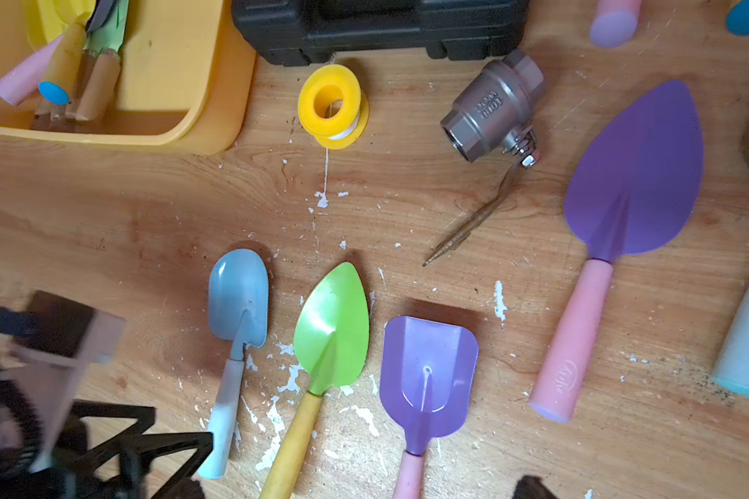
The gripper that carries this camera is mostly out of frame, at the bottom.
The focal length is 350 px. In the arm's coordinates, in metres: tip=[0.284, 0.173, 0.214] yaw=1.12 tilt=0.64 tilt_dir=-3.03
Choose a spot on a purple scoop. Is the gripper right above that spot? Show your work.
Purple scoop: pixel (430, 351)
Where the gripper would land: (451, 384)
Gap right in the picture ≈ -0.015 m
Gap up in the picture ≈ 0.024 m
Picture right, in the arm's axes = (cos(yaw), sin(yaw)) = (cos(1.12), sin(1.12)) = (0.436, 0.900)
Picture up, in the arm's axes = (-sin(yaw), cos(yaw)) = (-0.900, 0.436)
Move = gap right * picture right + gap up * picture up = -0.015 * (0.436, 0.900) + 0.024 * (-0.900, 0.436) = (-0.028, -0.003) m
New position = tip + move = (0.284, 0.173) + (-0.028, -0.003) = (0.256, 0.170) m
Length of the move = sqrt((-0.028)^2 + (-0.003)^2) = 0.028 m
Lined up (within 0.02 m)? 0.028 >= 0.02, so no
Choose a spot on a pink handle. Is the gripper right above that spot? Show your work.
Pink handle: pixel (564, 368)
Where the gripper would land: (451, 384)
Gap right in the picture ≈ 0.074 m
Gap up in the picture ≈ 0.018 m
Picture right, in the arm's axes = (cos(yaw), sin(yaw)) = (cos(1.12), sin(1.12)) = (0.436, 0.900)
Picture up, in the arm's axes = (-sin(yaw), cos(yaw)) = (-0.900, 0.436)
Move = gap right * picture right + gap up * picture up = 0.074 * (0.436, 0.900) + 0.018 * (-0.900, 0.436) = (0.016, 0.074) m
New position = tip + move = (0.284, 0.173) + (0.016, 0.074) = (0.300, 0.247) m
Length of the move = sqrt(0.016^2 + 0.074^2) = 0.076 m
Lined up (within 0.02 m)? 0.076 >= 0.02, so no
